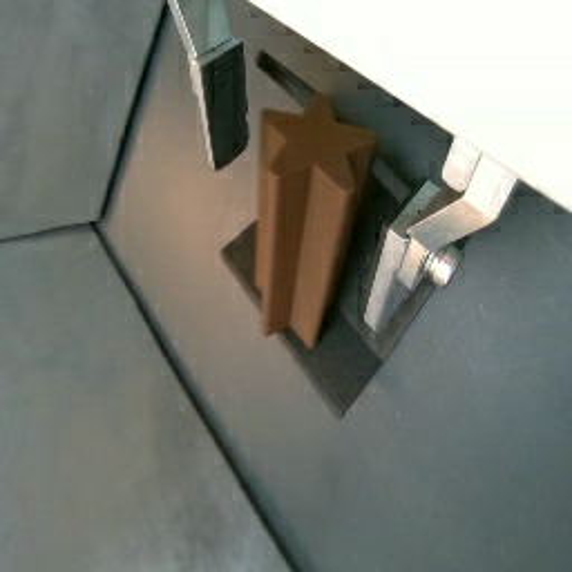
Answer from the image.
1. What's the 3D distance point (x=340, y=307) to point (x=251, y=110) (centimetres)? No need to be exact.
around 13 centimeters
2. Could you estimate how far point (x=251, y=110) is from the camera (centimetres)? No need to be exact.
around 27 centimeters
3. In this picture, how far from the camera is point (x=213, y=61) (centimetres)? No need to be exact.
around 13 centimeters
